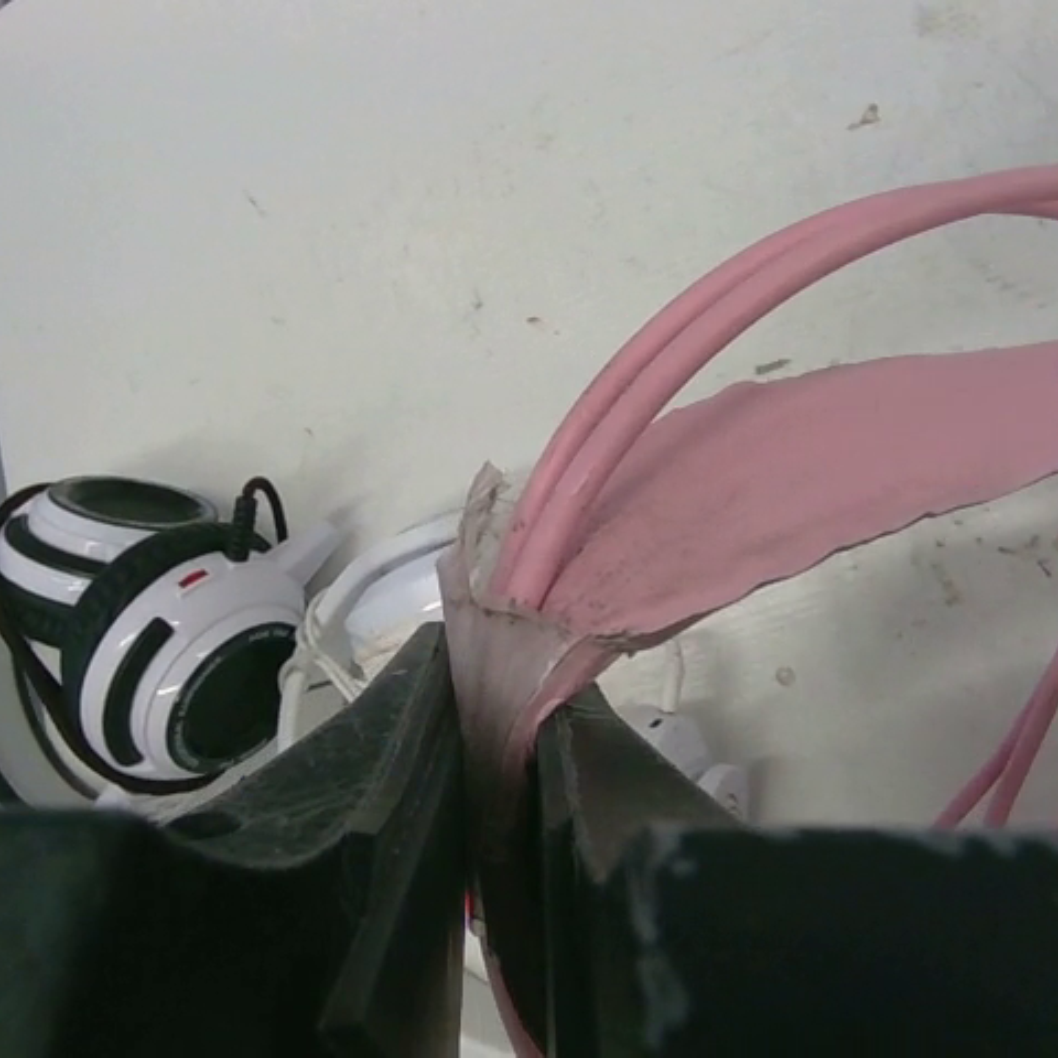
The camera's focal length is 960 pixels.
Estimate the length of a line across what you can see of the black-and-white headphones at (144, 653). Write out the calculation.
Real size ~ 12.6 cm
Opposite edges: (144, 481), (144, 794)
Apparent size = 794 - 481 = 313 px
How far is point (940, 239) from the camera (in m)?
0.321
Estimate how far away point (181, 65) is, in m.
0.471
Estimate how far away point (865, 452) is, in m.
0.125
